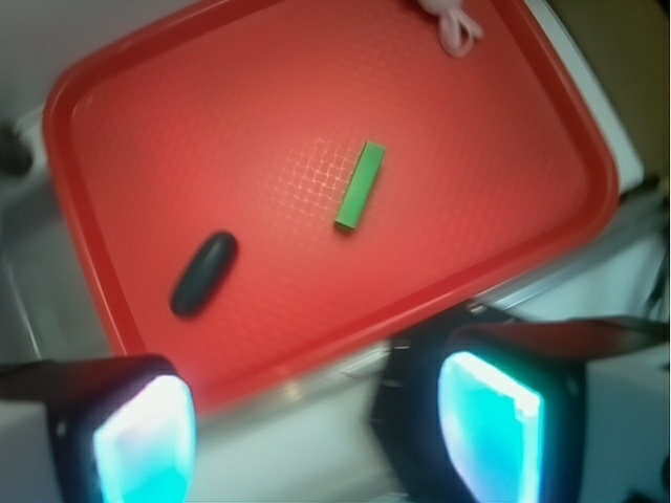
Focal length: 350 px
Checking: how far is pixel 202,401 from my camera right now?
Somewhere near 24.8 cm.
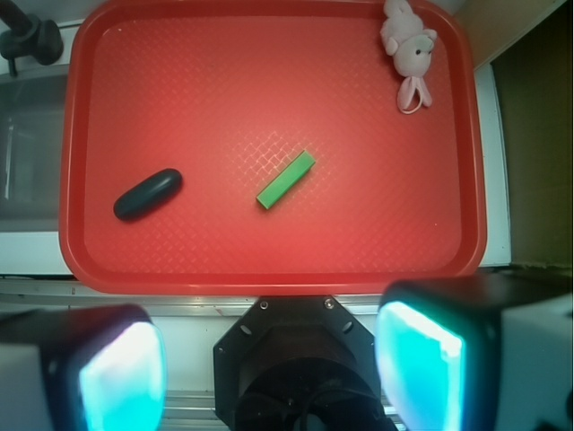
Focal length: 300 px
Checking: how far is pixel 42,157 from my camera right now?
Somewhere near 29.5 cm.
